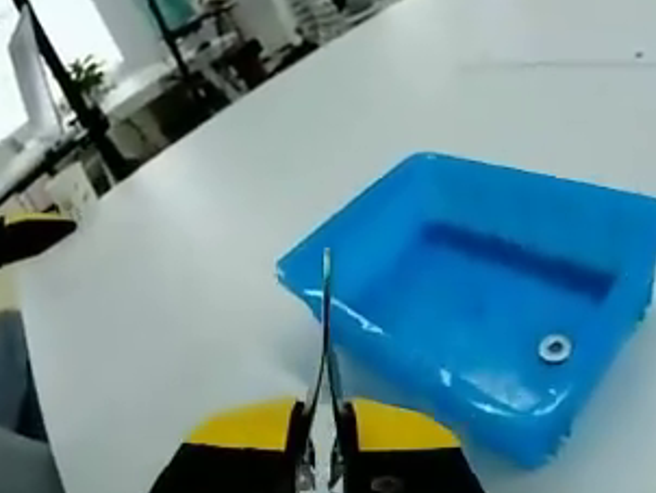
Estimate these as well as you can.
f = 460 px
Input: If I'm looking through this camera, how far away is point (554,253)?
Output: 22.7 centimetres
Input: Is point (379,144) nearer the camera than point (240,74) is?
Output: yes
Input: Which would the camera see as farther away: point (85,311) or point (142,452)?
Output: point (85,311)
Input: Along the viewing direction, how far away is point (546,146)?
Output: 32.1 centimetres
Input: Distance, point (554,253) to point (546,146)?
Output: 13.2 centimetres
Input: Camera-to-point (481,127) range?
Output: 38.7 centimetres
Input: What's the distance between point (142,452) and point (240,74)?
Output: 264.3 centimetres
Input: how far is point (481,127) from point (85,311) in real life
Output: 42.0 centimetres
